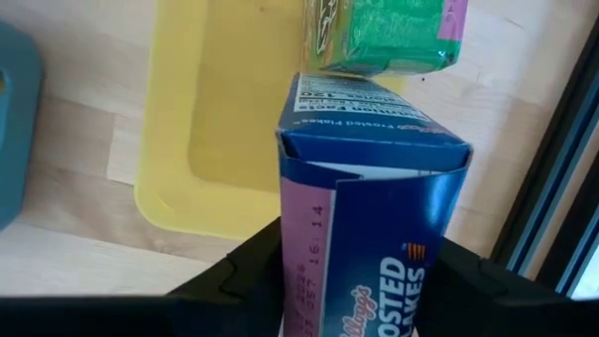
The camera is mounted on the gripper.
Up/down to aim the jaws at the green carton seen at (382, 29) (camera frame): up
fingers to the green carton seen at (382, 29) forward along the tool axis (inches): 0.4
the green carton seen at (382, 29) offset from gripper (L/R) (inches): right: 0.4
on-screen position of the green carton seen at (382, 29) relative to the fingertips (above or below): above
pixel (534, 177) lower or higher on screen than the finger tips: higher
